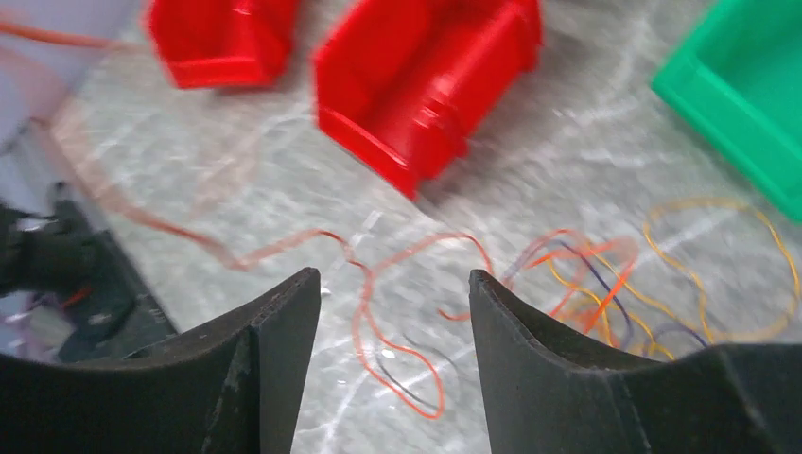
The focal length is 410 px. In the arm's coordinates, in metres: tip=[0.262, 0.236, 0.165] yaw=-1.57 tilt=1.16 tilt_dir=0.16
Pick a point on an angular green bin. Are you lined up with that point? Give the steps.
Angular green bin: at (744, 117)
Where the gripper would land if lowered vertically: (482, 307)
Gap right in the picture ≈ 0.163 m
Gap up in the picture ≈ 0.099 m
Picture right, in the arm's axes = (cos(yaw), sin(yaw)) = (cos(-1.57), sin(-1.57)) = (0.001, -1.000)
Picture up, in the arm's axes = (-sin(yaw), cos(yaw)) = (1.000, 0.001)
Move = gap right × picture right + gap up × picture up = 0.163 × (0.001, -1.000) + 0.099 × (1.000, 0.001) = (0.099, -0.163) m
Target = tip + move = (0.262, 0.236) + (0.099, -0.163) = (0.361, 0.073) m
Distance to move = √(0.099² + (-0.163)²) = 0.191 m
Lined up (within 0.02 m)? 0.191 ≥ 0.02, so no
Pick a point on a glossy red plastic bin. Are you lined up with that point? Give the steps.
Glossy red plastic bin: at (422, 61)
Where the gripper would land if lowered vertically: (482, 307)
Gap right in the picture ≈ -0.044 m
Gap up in the picture ≈ 0.219 m
Picture right, in the arm's axes = (cos(yaw), sin(yaw)) = (cos(-1.57), sin(-1.57)) = (0.001, -1.000)
Picture up, in the arm's axes = (-sin(yaw), cos(yaw)) = (1.000, 0.001)
Move = gap right × picture right + gap up × picture up = -0.044 × (0.001, -1.000) + 0.219 × (1.000, 0.001) = (0.219, 0.044) m
Target = tip + move = (0.262, 0.236) + (0.219, 0.044) = (0.481, 0.280) m
Distance to move = √(0.219² + 0.044²) = 0.223 m
Lined up (within 0.02 m)? 0.223 ≥ 0.02, so no
